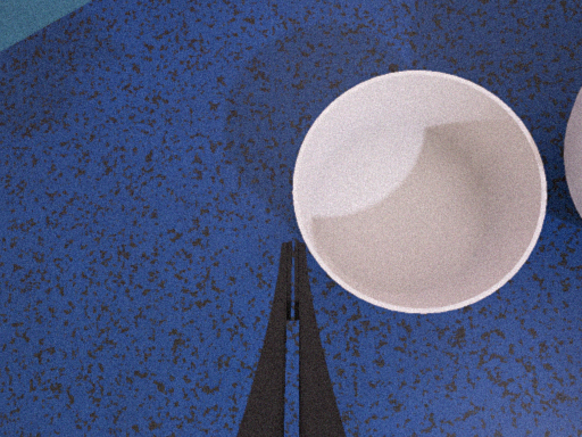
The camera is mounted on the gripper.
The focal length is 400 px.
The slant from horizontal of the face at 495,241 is 84 degrees.
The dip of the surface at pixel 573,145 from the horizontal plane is 78 degrees.
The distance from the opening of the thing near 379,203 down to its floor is 5.8 centimetres.
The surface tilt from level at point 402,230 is 0 degrees.
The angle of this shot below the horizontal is 80 degrees.
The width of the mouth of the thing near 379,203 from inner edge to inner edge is 11.9 centimetres.
